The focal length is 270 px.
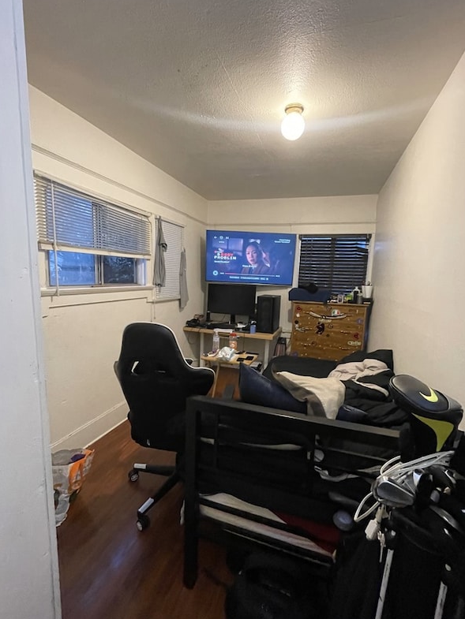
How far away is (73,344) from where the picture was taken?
2.08 m

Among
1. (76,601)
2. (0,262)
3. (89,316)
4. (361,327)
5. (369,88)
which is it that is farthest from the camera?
(361,327)

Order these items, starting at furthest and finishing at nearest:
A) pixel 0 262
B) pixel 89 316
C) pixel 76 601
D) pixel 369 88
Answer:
1. pixel 89 316
2. pixel 369 88
3. pixel 76 601
4. pixel 0 262

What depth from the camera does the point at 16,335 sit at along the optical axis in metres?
0.62

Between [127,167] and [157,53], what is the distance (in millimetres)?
1259

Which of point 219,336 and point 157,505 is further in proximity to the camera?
point 219,336

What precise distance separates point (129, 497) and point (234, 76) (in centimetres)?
259

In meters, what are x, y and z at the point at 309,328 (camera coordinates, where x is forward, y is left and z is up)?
(3.44, -1.00, -0.24)

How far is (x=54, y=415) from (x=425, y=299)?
8.45 feet

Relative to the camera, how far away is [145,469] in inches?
72.8

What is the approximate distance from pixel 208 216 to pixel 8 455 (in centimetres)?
396

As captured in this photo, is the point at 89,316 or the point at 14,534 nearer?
the point at 14,534

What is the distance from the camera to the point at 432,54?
4.08 ft

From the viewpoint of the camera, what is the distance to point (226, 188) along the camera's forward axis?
3477 mm

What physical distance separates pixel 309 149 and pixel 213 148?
2.74 feet

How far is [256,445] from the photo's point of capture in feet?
3.62

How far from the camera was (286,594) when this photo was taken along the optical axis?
103 centimetres

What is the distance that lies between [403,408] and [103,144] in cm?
265

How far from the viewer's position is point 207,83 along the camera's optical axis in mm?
1529

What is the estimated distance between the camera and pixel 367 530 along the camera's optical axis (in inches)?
27.4

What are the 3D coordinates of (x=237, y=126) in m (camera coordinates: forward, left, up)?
(1.97, -0.04, 1.36)

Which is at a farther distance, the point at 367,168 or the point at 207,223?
the point at 207,223

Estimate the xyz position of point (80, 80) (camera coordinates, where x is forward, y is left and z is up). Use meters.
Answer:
(1.57, 0.88, 1.34)
